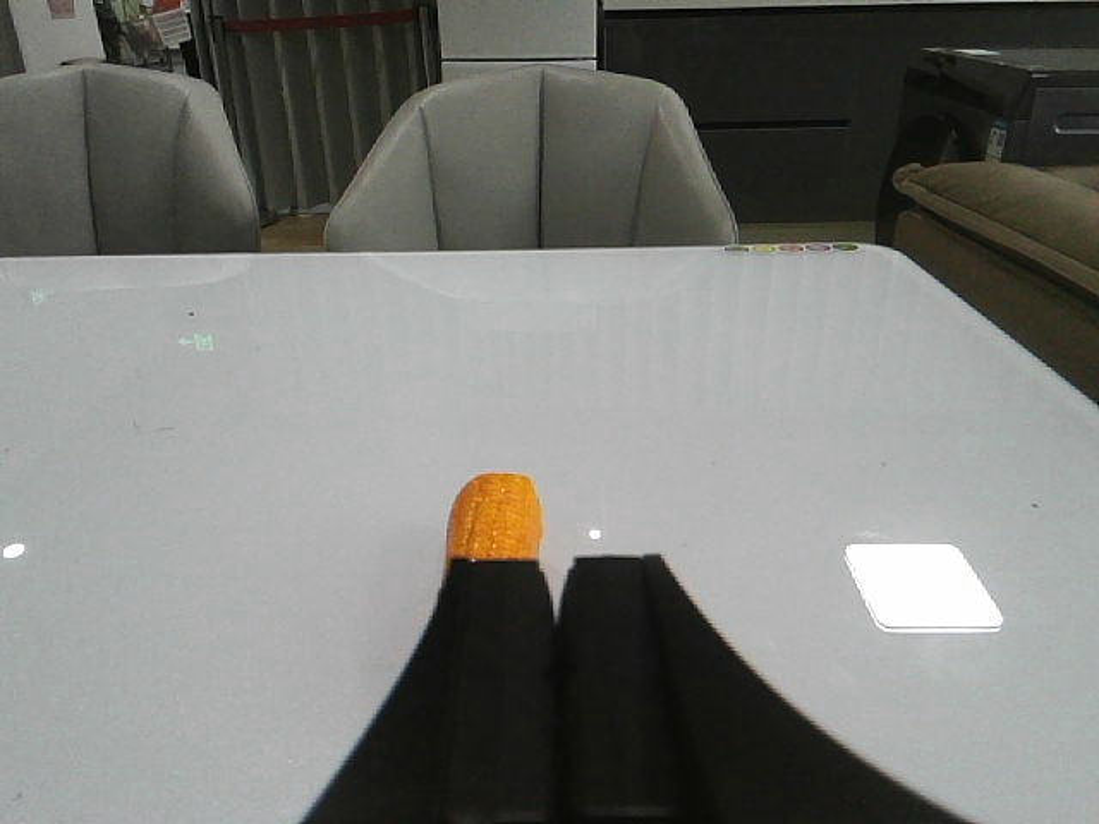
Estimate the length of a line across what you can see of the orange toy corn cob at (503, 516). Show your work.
Physical size ~ 4.3 cm
Edge pixels: (450, 516), (543, 516)
Apparent size = 543 - 450 = 93 px
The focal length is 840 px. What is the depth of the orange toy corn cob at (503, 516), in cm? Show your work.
Depth = focal length * physical size / apparent size = 840 * 4.3 / 93 = 38.8 cm
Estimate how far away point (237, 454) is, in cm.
51.7
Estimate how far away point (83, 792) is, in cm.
30.4
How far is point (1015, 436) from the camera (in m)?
0.52
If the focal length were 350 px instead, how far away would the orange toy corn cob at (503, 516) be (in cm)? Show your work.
Depth = focal length * physical size / apparent size = 350 * 4.3 / 93 = 16.2 cm
